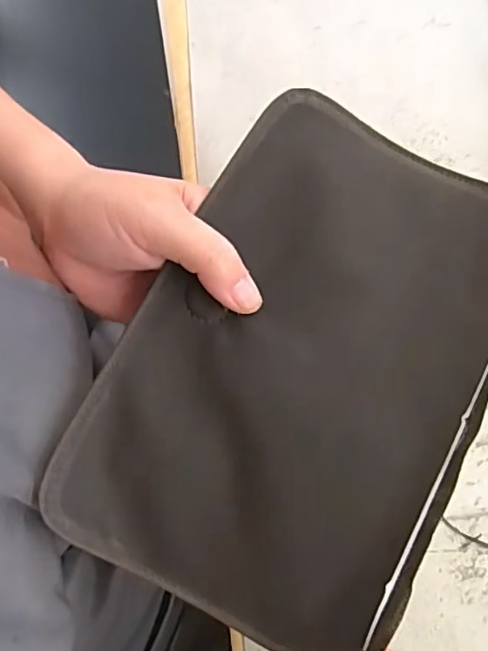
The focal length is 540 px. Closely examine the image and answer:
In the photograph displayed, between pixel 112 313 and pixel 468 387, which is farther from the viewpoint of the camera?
pixel 112 313

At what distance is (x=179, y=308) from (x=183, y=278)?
0.042 ft

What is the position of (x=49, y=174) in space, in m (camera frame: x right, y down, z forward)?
(-0.087, -0.067, 0.265)

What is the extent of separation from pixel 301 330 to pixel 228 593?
11.2 centimetres

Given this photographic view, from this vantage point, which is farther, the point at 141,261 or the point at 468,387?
the point at 141,261

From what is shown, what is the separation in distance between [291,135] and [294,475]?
0.154m

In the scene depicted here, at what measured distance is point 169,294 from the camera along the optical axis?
0.790 ft

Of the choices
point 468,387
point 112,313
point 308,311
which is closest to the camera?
point 468,387

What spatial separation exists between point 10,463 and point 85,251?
0.096 meters

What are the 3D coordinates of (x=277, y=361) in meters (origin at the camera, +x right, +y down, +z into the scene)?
(0.015, 0.017, 0.233)

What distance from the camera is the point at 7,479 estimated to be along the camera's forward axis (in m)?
0.213

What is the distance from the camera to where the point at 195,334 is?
239 mm

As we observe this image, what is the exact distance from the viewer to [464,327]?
0.730ft

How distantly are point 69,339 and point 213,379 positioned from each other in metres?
0.070

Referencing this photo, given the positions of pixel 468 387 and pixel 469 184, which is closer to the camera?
pixel 468 387

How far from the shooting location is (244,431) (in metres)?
0.225

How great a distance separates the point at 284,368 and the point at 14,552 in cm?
12.9

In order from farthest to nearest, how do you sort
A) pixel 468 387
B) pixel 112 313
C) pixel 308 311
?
1. pixel 112 313
2. pixel 308 311
3. pixel 468 387

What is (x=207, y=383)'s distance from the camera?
0.759ft

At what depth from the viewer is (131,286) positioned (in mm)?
272

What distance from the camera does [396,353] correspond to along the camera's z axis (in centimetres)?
22.6

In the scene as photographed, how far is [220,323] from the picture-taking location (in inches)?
9.45

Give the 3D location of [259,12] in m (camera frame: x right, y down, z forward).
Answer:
(0.014, -0.230, 0.426)
